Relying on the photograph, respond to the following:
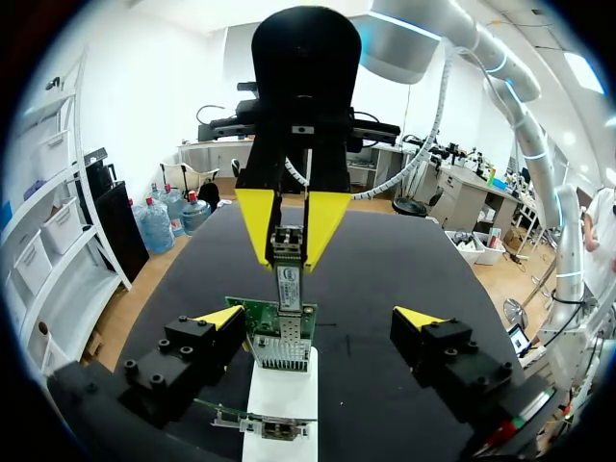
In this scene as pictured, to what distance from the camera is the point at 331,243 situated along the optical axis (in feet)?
1.479

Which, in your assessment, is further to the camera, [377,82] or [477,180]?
[377,82]

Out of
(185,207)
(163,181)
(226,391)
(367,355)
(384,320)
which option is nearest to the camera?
(226,391)

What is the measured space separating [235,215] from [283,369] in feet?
1.406

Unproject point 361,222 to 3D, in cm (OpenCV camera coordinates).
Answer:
(11.6, -3.4, 53.2)

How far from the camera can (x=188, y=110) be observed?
6.301 ft

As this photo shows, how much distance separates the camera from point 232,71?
2006mm

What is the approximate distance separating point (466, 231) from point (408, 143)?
1265 millimetres

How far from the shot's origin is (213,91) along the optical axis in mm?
2139

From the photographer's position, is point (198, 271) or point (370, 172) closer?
point (198, 271)

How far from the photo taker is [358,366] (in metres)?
0.224

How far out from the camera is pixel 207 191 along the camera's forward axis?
1.758 metres

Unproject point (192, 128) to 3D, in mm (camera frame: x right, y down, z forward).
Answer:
(-1762, -1511, 2170)

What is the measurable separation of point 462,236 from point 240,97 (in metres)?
3.275

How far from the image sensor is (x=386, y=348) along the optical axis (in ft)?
0.807

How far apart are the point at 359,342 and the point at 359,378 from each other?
0.189 feet

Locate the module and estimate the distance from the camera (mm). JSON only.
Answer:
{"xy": [289, 279], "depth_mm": 117}

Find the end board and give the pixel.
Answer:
(248, 323)

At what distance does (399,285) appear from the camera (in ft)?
1.161

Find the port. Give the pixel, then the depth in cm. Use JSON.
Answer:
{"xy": [285, 336], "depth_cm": 15.0}
